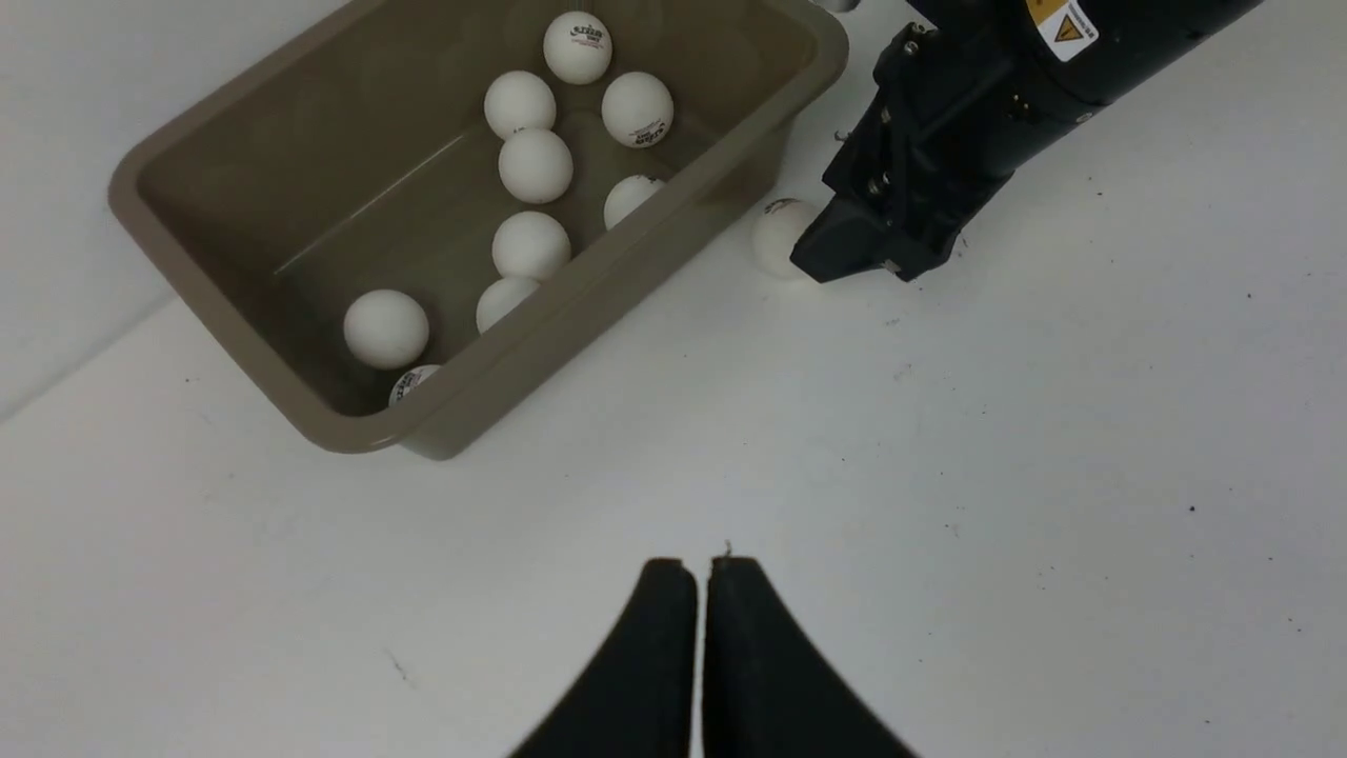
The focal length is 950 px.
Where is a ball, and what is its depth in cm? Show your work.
Location: (777, 237)
Endpoints: (772, 274), (790, 198)
Apparent span = √((790 − 772)² + (274 − 198)²) = 78 px
Actual span ≈ 3.8 cm
Distance = focal length × actual span ÷ apparent span = 950 × 3.8 ÷ 78 = 46.3 cm
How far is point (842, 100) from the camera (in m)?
0.553
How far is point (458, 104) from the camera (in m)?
0.556
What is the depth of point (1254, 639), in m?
0.381
